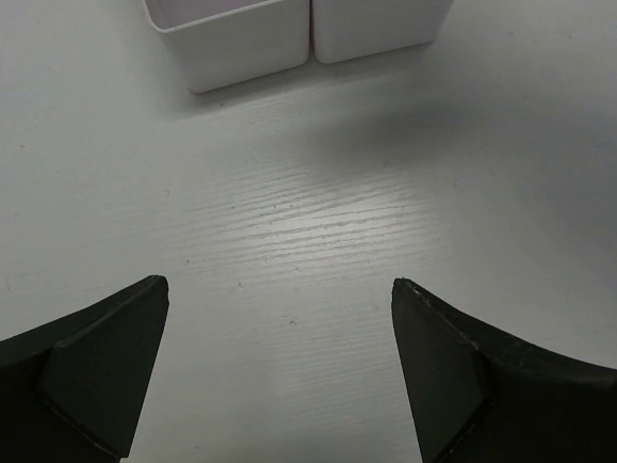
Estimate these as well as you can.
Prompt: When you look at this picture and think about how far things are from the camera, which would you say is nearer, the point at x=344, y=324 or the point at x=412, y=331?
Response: point at x=412, y=331

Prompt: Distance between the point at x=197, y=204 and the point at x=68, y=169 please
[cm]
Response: 10.0

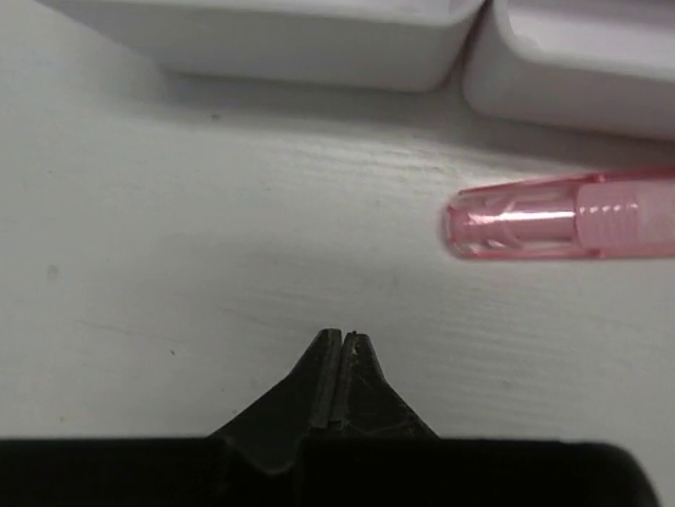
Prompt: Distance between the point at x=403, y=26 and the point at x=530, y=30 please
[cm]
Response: 7.6

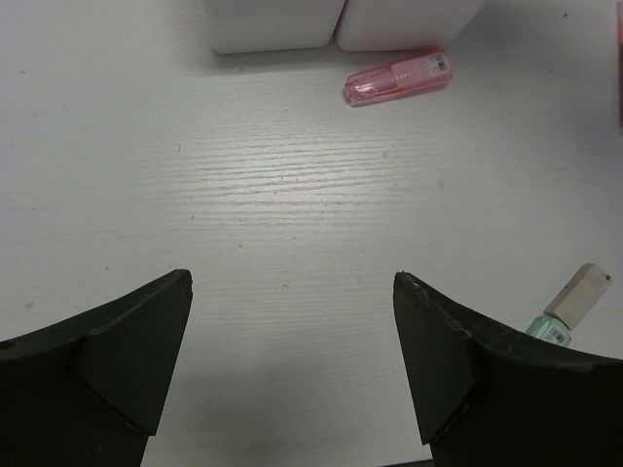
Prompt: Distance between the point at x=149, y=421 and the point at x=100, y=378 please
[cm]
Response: 3.5

